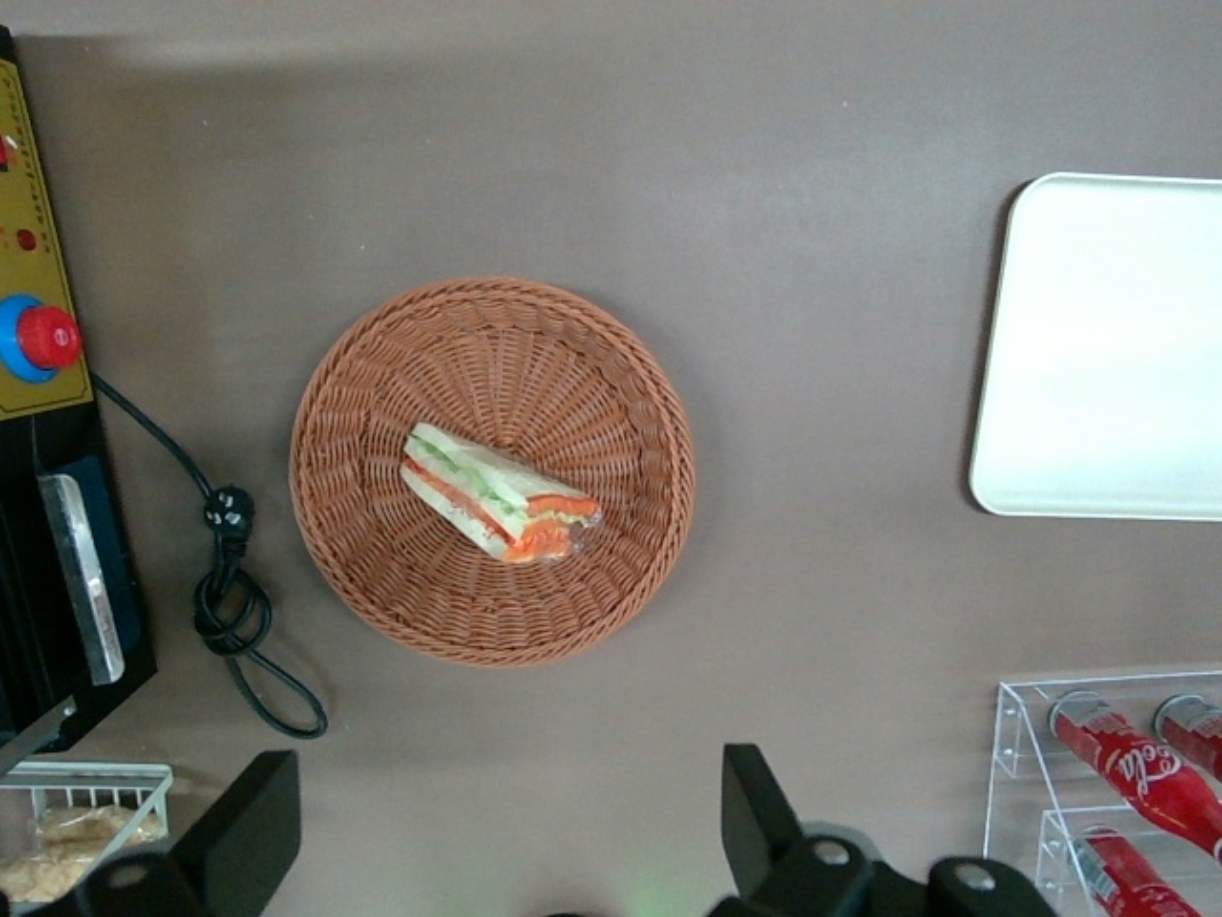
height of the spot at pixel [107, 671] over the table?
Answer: It's 0.090 m up.
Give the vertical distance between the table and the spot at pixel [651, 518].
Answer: Its height is 0.039 m.
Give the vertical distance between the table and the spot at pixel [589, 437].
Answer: Its height is 0.017 m.
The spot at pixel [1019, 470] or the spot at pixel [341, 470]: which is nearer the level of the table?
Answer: The spot at pixel [1019, 470] is lower.
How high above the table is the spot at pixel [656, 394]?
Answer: It's 0.057 m up.
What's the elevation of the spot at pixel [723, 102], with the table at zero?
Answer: Its height is 0.000 m.
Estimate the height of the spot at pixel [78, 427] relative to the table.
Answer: Its height is 0.033 m.
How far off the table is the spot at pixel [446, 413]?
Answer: Its height is 0.015 m.
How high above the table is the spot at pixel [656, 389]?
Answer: Its height is 0.056 m.
